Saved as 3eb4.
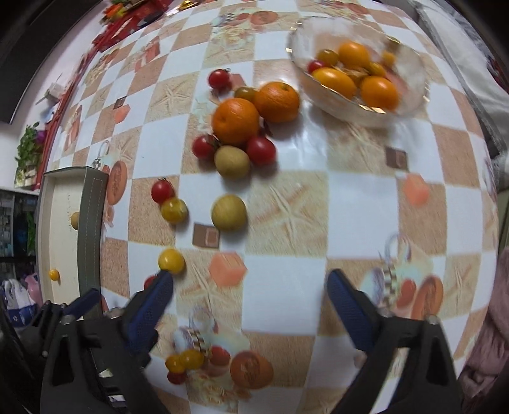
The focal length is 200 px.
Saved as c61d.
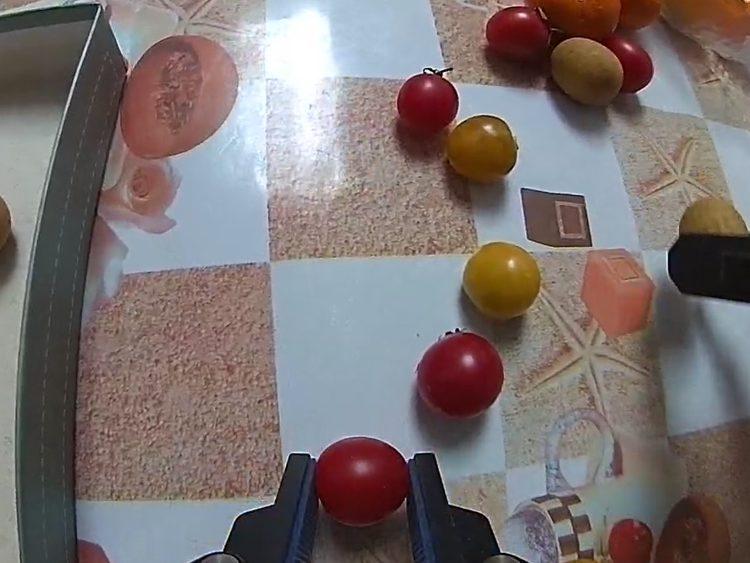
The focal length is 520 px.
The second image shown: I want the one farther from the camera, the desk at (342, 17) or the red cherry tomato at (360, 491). The desk
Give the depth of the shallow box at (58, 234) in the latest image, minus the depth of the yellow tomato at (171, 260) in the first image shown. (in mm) -30 millimetres
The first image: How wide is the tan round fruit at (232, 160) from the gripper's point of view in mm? 26 millimetres
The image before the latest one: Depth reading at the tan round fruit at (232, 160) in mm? 132 millimetres
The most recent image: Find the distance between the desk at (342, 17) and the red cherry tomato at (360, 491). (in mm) 160 millimetres
